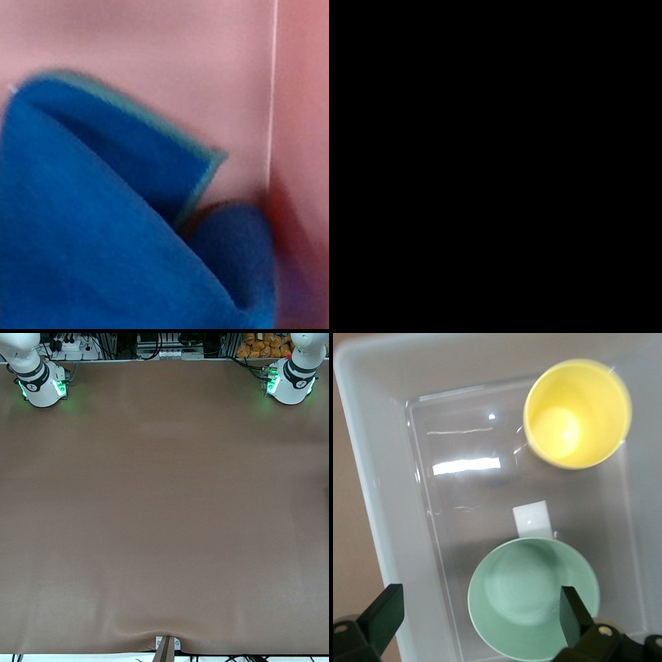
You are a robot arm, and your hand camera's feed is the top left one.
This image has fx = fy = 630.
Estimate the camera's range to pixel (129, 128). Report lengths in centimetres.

Around 27cm

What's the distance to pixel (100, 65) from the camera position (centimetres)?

Around 26cm

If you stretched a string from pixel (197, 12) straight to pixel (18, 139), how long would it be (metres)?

Around 0.09m

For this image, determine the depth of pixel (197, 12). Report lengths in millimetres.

Around 256mm

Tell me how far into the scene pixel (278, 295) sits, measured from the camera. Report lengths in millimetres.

Around 286mm

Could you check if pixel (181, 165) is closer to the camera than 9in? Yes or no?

No

